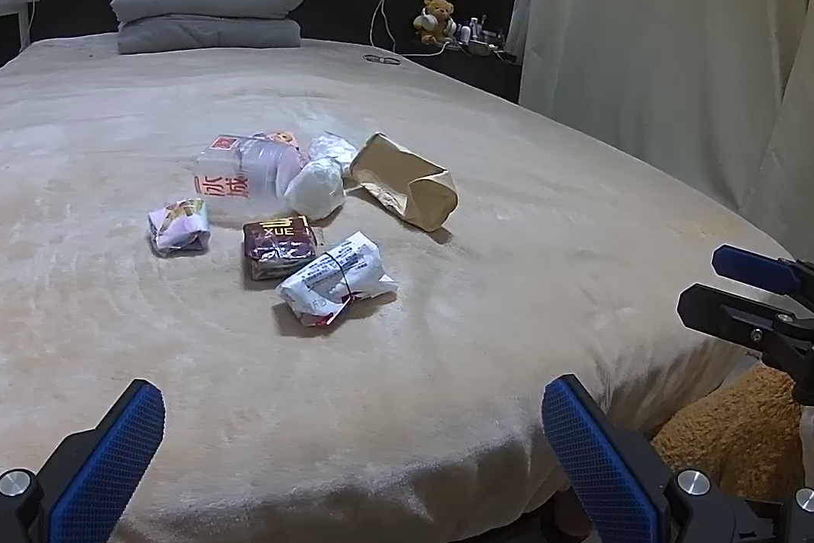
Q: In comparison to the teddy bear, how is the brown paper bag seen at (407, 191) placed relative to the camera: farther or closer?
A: Closer.
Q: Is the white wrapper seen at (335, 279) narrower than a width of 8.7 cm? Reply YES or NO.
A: YES.
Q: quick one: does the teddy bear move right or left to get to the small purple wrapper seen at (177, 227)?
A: Left.
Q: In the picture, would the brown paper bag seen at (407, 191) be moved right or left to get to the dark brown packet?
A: Left.
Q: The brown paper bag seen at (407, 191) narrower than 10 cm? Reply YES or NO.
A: YES.
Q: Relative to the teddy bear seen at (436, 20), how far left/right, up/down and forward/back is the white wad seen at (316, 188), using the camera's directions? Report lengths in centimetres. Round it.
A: 42 cm left, 107 cm down, 169 cm back.
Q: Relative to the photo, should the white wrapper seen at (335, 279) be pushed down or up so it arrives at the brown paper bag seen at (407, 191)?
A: Up.
